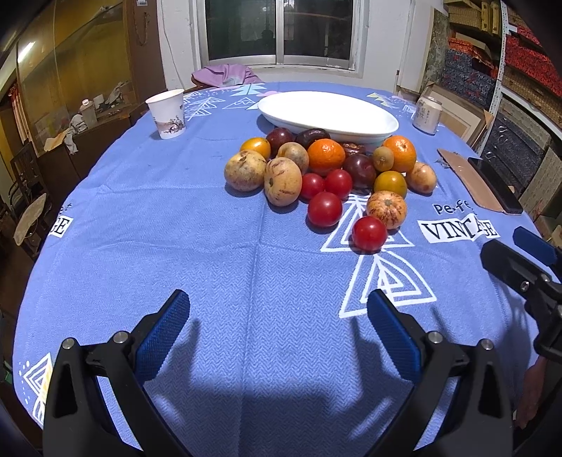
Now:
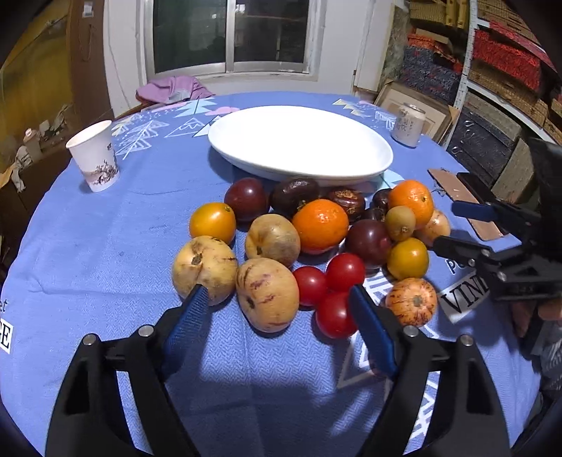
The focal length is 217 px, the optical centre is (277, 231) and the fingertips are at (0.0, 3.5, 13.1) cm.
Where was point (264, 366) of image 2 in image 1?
[272, 226]
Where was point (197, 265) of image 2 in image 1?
[242, 161]
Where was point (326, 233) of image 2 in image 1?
[328, 157]
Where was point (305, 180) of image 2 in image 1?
[319, 130]
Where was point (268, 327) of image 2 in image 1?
[278, 194]
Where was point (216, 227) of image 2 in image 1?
[257, 149]
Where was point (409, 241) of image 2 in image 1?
[390, 172]
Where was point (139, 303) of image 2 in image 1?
[197, 193]
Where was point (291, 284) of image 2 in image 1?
[295, 168]
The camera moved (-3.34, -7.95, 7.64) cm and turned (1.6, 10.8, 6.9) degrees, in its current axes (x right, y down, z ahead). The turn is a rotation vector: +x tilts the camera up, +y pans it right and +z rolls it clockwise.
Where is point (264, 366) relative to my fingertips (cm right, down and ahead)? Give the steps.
Match in image 1: (272, 226)
Lens distortion: too large to triangulate
Estimated depth ≈ 11.5 cm
Right of the camera ≈ -0.8 cm
Down from the camera ≈ 8.3 cm
Offset = (right, down, depth) - fingertips = (-0.8, 8.3, 11.5) - (0.0, 3.5, 13.1) = (-0.8, 4.8, -1.6) cm
Between the fingers? no
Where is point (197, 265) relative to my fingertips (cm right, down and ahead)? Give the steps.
Match in image 1: (242, 161)
Lens distortion: too large to triangulate
Estimated depth ≈ 12.6 cm
Right of the camera ≈ -4.9 cm
Down from the camera ≈ 2.1 cm
Offset = (right, down, depth) - fingertips = (-4.9, 2.1, 12.6) - (0.0, 3.5, 13.1) = (-4.9, -1.4, -0.5) cm
Between the fingers? maybe
